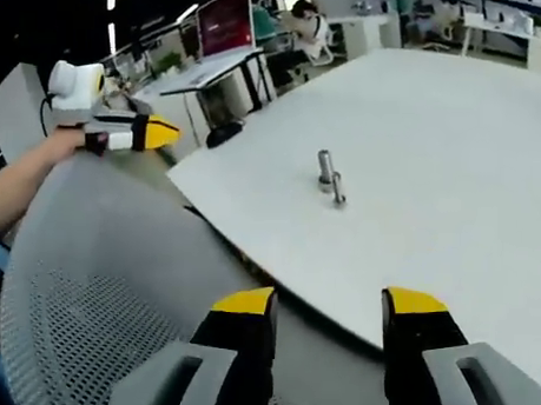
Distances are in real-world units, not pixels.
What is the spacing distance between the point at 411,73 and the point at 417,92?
18.9 cm

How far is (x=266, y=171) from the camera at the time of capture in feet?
1.605

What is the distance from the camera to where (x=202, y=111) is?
2.201 m

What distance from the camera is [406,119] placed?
47.3 cm

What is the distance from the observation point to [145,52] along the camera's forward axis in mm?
4246

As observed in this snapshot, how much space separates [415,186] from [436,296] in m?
0.183

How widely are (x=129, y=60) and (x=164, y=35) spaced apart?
94.9cm

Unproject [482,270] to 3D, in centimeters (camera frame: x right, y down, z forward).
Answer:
(23.9, 8.8, 20.5)

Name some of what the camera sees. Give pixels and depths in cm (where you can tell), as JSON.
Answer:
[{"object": "grey mesh chair", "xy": [78, 287]}, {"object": "person", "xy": [304, 22], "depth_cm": 209.4}, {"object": "thin bolt", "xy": [338, 188], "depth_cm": 34.4}, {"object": "stud", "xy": [324, 168], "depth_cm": 37.0}]

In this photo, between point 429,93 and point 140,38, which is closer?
point 429,93

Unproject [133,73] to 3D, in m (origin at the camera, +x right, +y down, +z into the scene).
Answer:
(-2.849, -2.395, 3.933)

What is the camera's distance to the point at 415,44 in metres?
3.193

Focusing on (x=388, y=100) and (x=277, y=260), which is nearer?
(x=277, y=260)

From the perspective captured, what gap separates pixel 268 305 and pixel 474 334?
233mm

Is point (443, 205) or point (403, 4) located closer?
point (443, 205)

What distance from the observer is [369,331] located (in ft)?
0.726

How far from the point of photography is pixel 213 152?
0.636 metres

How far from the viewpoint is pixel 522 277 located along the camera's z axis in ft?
0.553
